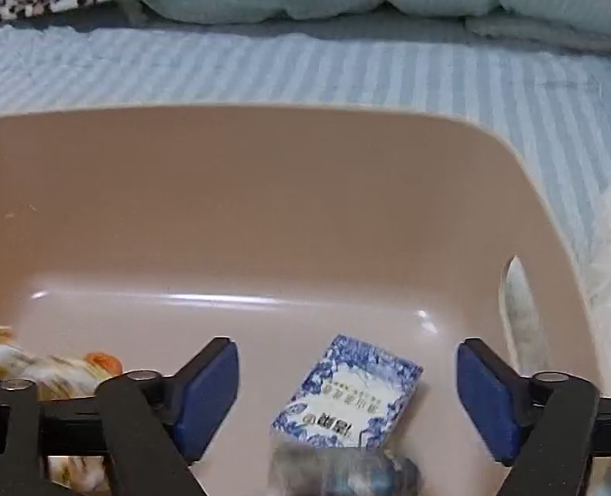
Depth to the point at (295, 89), please. A rough figure will do.
=> 54cm
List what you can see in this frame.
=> A pinkish-beige basin, a blue-and-white patterned packet, a blurry clear-and-dark item, a white, orange and brown item, two gripper jaws with blue pads, and striped light-blue fabric behind.
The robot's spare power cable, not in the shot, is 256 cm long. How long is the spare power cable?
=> 256 cm
What's the distance from my viewpoint to the blue-and-white patterned box at pixel (348, 398)? A rough figure will do.
=> 25cm
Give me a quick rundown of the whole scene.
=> The gripper is over a pinkish-beige plastic basin with a handle hole on its right side. Inside are a blue-and-white packet with printed characters, a blurry item at the bottom edge, and a white, orange and brown item at the left. Behind the basin is light-blue striped fabric with pale green-blue padded fabric beyond it.
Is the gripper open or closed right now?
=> It's open, with its two jaws spread well apart.
